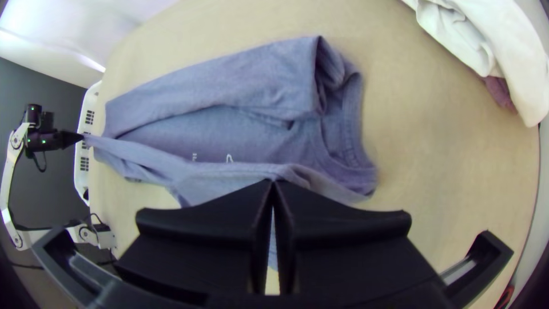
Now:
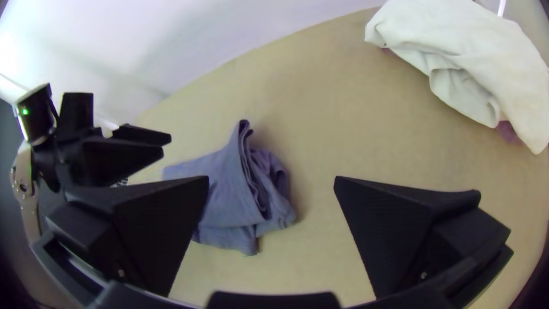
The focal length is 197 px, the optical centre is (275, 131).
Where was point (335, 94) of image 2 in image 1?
[312, 11]
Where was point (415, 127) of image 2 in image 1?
[396, 54]
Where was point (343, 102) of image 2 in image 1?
[319, 19]
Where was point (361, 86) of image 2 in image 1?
[341, 8]
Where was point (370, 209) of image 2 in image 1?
on the gripper
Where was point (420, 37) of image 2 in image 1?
out of view
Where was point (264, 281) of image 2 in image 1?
hidden
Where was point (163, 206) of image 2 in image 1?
on the gripper
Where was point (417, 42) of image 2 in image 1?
out of view
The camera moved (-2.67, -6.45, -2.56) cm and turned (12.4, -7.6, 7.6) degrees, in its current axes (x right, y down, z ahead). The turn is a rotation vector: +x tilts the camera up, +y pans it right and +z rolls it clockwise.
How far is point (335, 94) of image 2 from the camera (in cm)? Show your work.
In image 1: (312, 11)
Lens distortion: too large to triangulate
Depth by eye ≈ 28.4 cm
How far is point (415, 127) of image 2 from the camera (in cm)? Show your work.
In image 1: (396, 54)
Lens distortion: too large to triangulate
Depth by eye ≈ 20.8 cm
